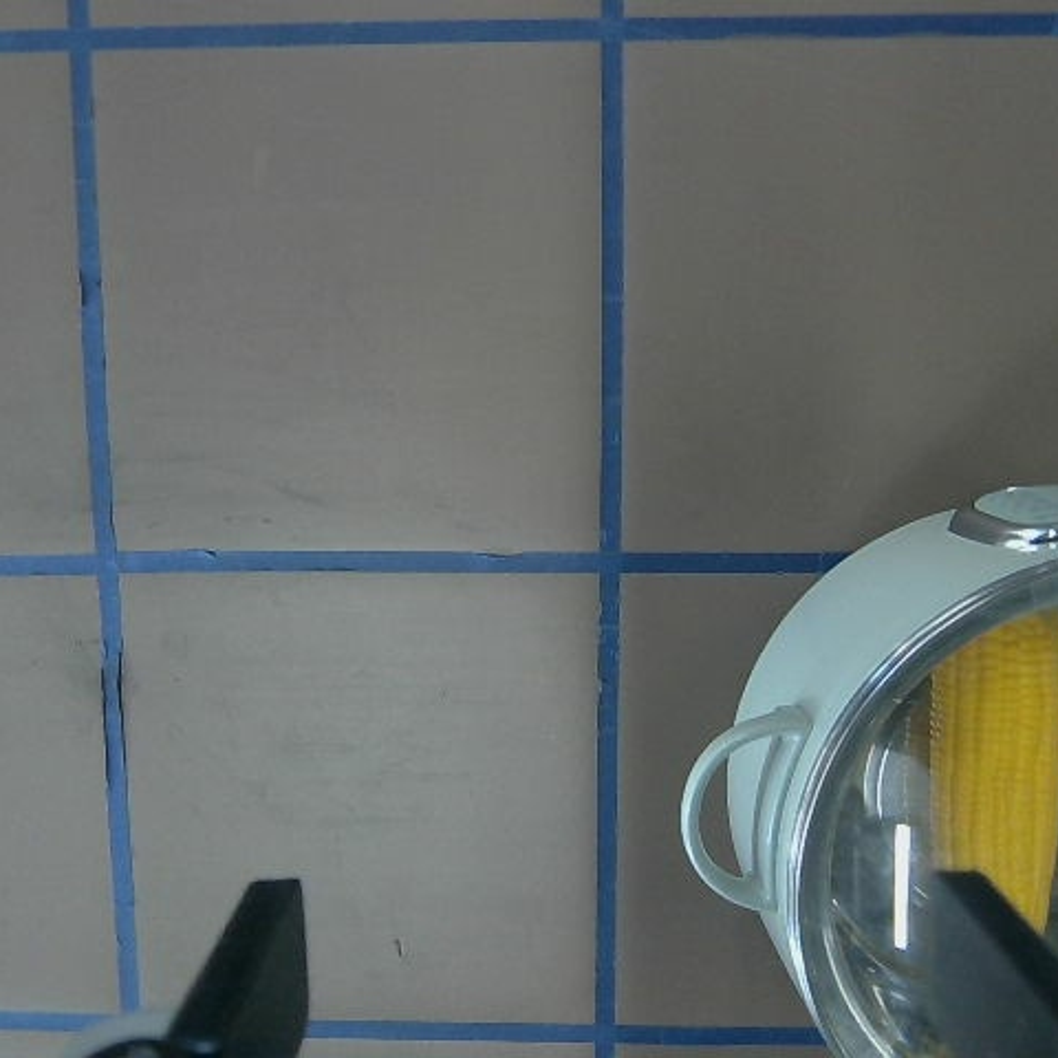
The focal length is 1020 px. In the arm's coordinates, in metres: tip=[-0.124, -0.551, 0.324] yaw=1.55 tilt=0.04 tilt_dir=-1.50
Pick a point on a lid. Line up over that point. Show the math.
Lid: pixel (1039, 739)
Spot straight below the gripper: (585, 579)
Error right in the image ≈ 0.170 m
Error up in the image ≈ -0.046 m
Image right, in the arm's axes = (cos(yaw), sin(yaw)) = (cos(1.55), sin(1.55)) = (0.021, 1.000)
Image up, in the arm's axes = (-sin(yaw), cos(yaw)) = (-1.000, 0.021)
Move = error right × image right + error up × image up = 0.170 × (0.021, 1.000) + (-0.046) × (-1.000, 0.021) = (0.050, 0.169) m
Target = tip + move = (-0.124, -0.551) + (0.050, 0.169) = (-0.074, -0.382) m
Distance to move = √(0.050² + 0.169²) = 0.176 m
Lined up before moving (within 0.02 m)? 0.176 ≥ 0.02, so no
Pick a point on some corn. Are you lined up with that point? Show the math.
Corn: pixel (999, 717)
Spot straight below the gripper: (585, 579)
Error right in the image ≈ 0.156 m
Error up in the image ≈ -0.038 m
Image right, in the arm's axes = (cos(yaw), sin(yaw)) = (cos(1.55), sin(1.55)) = (0.021, 1.000)
Image up, in the arm's axes = (-sin(yaw), cos(yaw)) = (-1.000, 0.021)
Move = error right × image right + error up × image up = 0.156 × (0.021, 1.000) + (-0.038) × (-1.000, 0.021) = (0.041, 0.155) m
Target = tip + move = (-0.124, -0.551) + (0.041, 0.155) = (-0.083, -0.396) m
Distance to move = √(0.041² + 0.155²) = 0.160 m
Lined up (within 0.02 m)? 0.160 ≥ 0.02, so no
